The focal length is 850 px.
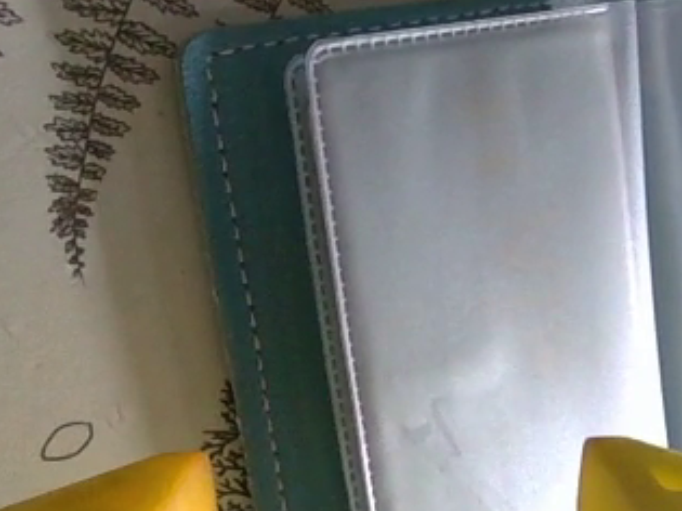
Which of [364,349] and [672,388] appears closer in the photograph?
[364,349]

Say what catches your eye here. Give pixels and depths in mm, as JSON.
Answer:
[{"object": "card holder", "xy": [548, 306], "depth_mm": 127}]

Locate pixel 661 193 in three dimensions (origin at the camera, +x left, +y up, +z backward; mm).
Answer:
(-53, 10, -136)

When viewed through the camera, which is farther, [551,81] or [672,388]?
[672,388]

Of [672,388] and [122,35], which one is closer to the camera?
[122,35]

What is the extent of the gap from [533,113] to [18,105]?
69 mm

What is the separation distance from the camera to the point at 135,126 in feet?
0.345

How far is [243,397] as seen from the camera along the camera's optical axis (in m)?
0.112

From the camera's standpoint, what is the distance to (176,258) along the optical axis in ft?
0.361

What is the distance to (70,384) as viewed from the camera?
106mm

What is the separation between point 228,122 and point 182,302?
0.024 meters

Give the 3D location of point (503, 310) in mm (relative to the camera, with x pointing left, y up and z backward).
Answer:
(-24, -8, -123)

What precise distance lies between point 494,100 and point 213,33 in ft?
0.131

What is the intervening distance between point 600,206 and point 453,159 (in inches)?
1.17

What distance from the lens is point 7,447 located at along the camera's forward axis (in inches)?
4.10

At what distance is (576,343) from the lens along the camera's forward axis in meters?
0.131

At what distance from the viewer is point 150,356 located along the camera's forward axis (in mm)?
111

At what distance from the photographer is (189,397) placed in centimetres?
11.4
